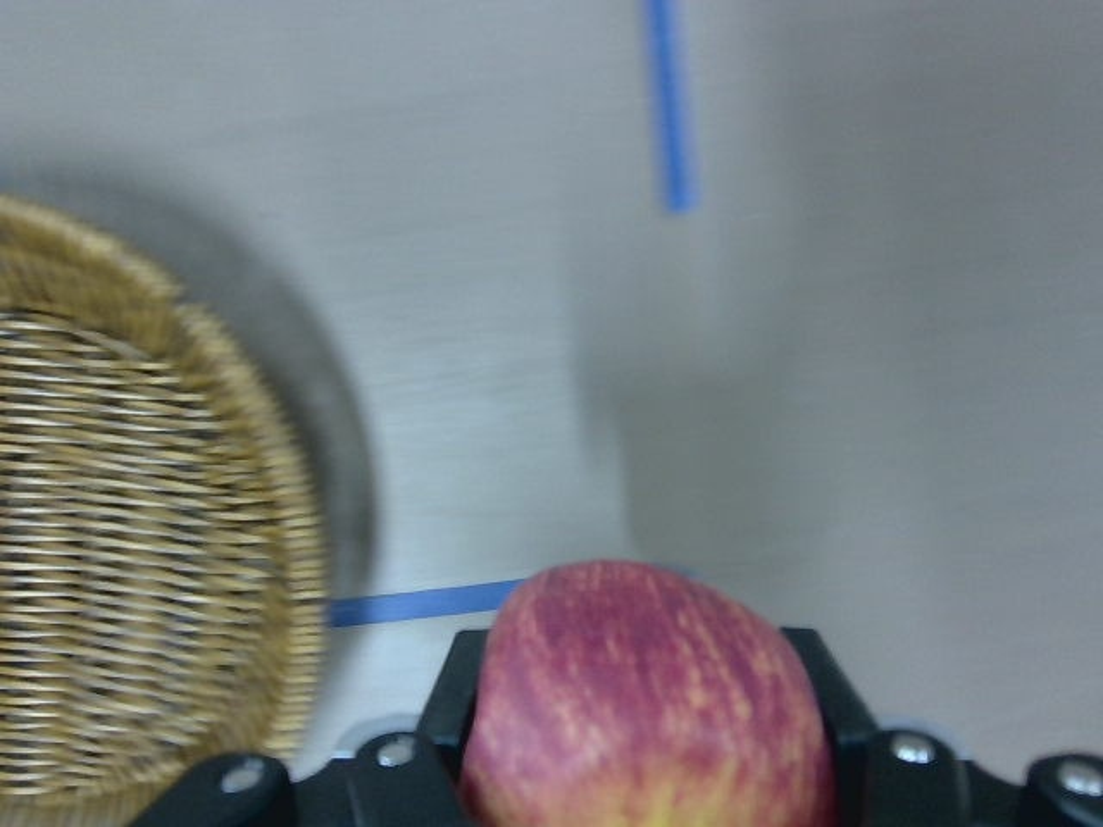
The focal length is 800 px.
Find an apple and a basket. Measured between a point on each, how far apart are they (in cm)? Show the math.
Apple: pixel (641, 702), depth ≈ 10.4 cm
Basket: pixel (162, 550), depth ≈ 27.8 cm
Difference across the image ≈ 14.8 cm
Depth difference = 27.8 − 10.4 = 17.4 cm
Distance = √(difference across the image² + depth difference²) = √(14.8² + 17.4²) = 22.8 cm
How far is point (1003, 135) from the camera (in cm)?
24.9
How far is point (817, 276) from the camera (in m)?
0.258
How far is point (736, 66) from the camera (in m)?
0.252
